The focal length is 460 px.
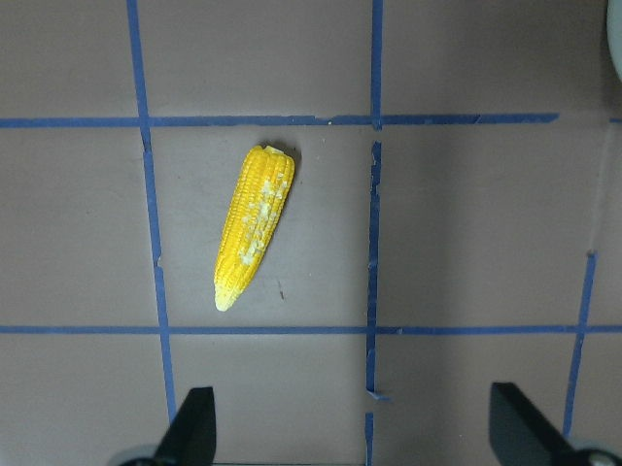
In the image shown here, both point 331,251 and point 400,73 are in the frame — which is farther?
point 331,251

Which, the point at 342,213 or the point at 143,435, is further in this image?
the point at 143,435

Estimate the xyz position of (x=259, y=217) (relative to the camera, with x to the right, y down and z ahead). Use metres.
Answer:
(-0.060, -0.014, 0.461)

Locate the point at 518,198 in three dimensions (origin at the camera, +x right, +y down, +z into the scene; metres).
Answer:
(0.212, -0.036, 0.482)

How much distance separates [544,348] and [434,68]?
346mm

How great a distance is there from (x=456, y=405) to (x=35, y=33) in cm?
61.7

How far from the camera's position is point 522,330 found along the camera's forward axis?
527 mm

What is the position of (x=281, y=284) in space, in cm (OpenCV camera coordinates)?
(-4.3, 6.0, 52.1)

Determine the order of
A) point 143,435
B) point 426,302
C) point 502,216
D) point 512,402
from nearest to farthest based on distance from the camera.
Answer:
point 512,402
point 502,216
point 426,302
point 143,435

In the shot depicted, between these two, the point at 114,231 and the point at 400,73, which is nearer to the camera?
the point at 400,73

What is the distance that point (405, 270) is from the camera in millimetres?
510

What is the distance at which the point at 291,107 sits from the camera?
460mm

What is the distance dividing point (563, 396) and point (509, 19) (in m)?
0.438

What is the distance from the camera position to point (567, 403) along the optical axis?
0.557m

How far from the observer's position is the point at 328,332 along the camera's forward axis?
0.535 m

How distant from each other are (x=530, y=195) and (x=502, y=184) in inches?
1.26

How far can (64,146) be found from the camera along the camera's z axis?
1.561 feet

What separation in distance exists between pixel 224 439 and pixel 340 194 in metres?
0.352

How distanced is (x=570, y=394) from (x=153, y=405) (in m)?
0.517

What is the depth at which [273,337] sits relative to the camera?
540 millimetres

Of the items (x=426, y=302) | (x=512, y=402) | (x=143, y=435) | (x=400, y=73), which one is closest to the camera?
(x=512, y=402)

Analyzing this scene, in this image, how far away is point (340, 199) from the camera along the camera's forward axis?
1.603ft

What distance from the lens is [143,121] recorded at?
1.532ft
